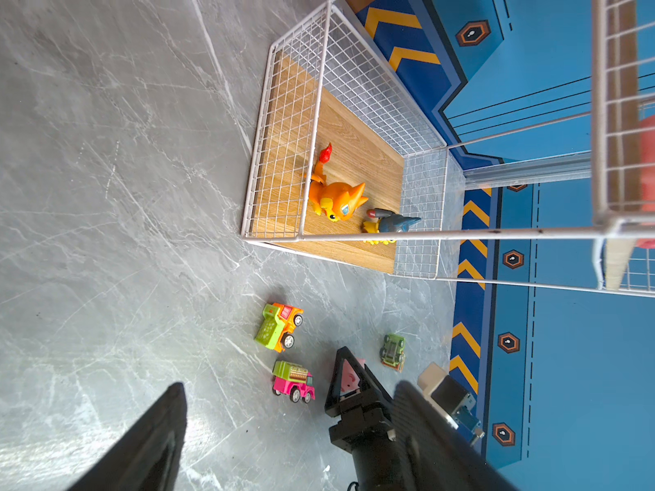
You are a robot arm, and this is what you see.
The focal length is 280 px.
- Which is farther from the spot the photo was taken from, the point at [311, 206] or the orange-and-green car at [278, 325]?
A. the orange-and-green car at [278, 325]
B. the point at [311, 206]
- B
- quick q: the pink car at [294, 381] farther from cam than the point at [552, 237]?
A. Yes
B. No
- A
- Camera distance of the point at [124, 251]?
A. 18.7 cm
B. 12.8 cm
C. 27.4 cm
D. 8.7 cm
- A
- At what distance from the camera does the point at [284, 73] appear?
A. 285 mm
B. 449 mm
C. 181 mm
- A
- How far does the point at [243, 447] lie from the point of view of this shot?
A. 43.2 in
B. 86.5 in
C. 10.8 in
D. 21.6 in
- C
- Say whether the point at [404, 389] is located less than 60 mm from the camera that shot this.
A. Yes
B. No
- B
